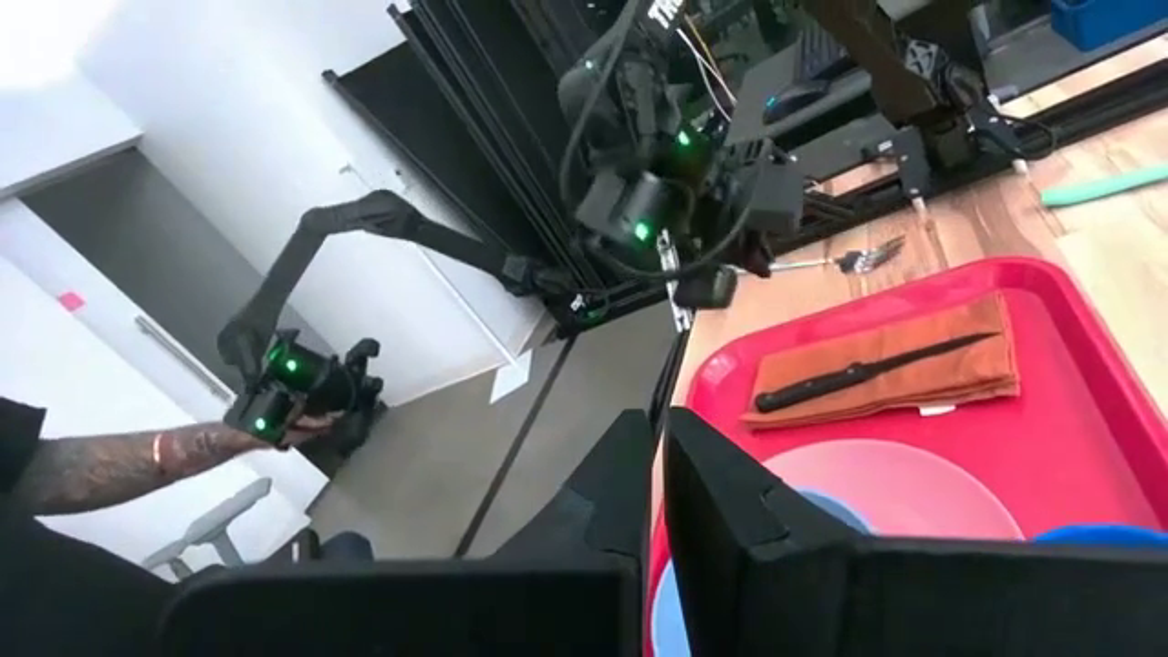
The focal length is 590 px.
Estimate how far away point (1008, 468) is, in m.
0.40
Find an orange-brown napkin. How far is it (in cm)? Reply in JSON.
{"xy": [968, 375], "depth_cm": 46.1}
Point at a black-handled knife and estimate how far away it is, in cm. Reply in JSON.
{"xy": [833, 382], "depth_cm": 53.9}
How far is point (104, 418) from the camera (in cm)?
273.3
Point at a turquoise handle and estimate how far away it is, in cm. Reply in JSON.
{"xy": [1061, 198], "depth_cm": 58.2}
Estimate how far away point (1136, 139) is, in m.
0.59
